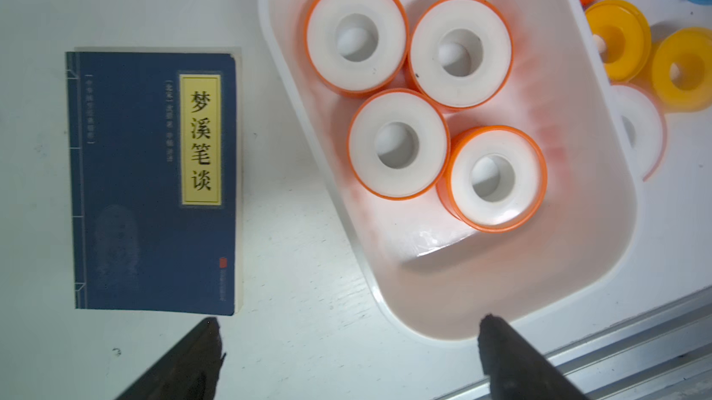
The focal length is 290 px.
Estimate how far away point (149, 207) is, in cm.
21.7
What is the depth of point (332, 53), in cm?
19.6
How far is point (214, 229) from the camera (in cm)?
21.6
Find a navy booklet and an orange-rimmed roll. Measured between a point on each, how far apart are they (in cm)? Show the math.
Navy booklet: at (155, 145), depth ≈ 21.5 cm
Orange-rimmed roll: at (357, 25), depth ≈ 20.7 cm
Gap in the image plane ≈ 17.2 cm
Depth gap = 21.5 − 20.7 = 0.8 cm
Distance = √(gap in the image plane² + depth gap²) = √(17.2² + 0.8²) = 17.2 cm
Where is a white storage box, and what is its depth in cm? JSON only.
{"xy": [445, 273], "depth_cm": 21.6}
